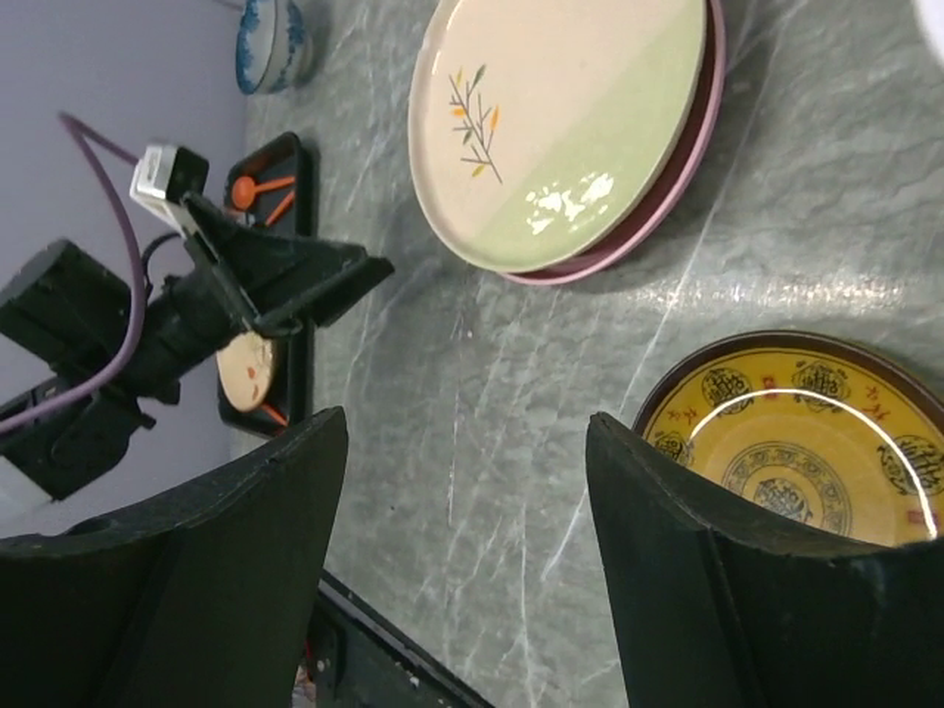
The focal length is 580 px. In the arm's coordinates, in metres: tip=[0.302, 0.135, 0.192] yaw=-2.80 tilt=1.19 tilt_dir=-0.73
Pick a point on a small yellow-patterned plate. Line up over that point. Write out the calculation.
Small yellow-patterned plate: at (797, 450)
Where the gripper would land: (762, 411)
Error right in the picture ≈ 0.013 m
Error up in the picture ≈ -0.016 m
Picture right, in the arm's axes = (cos(yaw), sin(yaw)) = (cos(-2.80), sin(-2.80)) = (-0.942, -0.335)
Picture up, in the arm's axes = (-sin(yaw), cos(yaw)) = (0.335, -0.942)
Move = error right × picture right + error up × picture up = 0.013 × (-0.942, -0.335) + (-0.016) × (0.335, -0.942) = (-0.018, 0.011) m
Target = tip + move = (0.302, 0.135) + (-0.018, 0.011) = (0.284, 0.146) m
Length of the move = √((-0.018)² + 0.011²) = 0.021 m
Lined up to begin with (within 0.02 m)? 0.021 ≥ 0.02, so no
